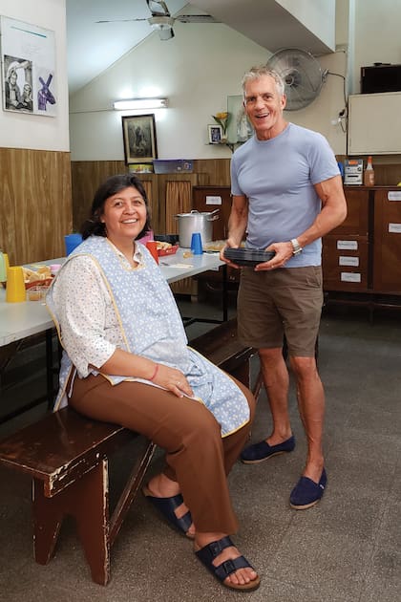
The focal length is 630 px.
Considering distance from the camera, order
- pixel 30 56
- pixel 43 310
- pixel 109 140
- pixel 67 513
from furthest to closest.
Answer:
pixel 109 140, pixel 30 56, pixel 43 310, pixel 67 513

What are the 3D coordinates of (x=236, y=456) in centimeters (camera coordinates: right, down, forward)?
(12, 53, 214)

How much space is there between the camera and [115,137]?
6551mm

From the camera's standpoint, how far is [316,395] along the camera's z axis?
2.40m

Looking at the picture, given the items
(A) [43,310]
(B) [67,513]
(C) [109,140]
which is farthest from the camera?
(C) [109,140]

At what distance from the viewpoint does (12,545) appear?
6.90ft

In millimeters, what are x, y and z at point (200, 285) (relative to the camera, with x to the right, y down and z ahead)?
(-5, -155, 6230)

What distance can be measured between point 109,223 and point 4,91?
1725 mm

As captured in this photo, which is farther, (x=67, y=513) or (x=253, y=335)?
(x=253, y=335)

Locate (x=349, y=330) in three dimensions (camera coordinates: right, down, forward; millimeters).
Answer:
(1208, 235, 5102)

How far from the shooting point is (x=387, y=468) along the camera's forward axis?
2.65m

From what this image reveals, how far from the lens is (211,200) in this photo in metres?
5.82

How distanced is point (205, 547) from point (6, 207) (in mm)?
2345

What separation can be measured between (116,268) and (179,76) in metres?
4.58

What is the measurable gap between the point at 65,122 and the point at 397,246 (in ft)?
9.10

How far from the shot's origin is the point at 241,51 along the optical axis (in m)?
5.84

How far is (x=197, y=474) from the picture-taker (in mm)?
1868

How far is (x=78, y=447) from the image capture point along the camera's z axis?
1.84 metres

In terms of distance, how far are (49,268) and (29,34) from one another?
1.44 meters

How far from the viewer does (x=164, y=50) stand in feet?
20.2

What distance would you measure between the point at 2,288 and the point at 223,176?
3729mm

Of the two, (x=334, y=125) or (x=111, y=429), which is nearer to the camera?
(x=111, y=429)

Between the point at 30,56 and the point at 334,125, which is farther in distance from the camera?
the point at 334,125
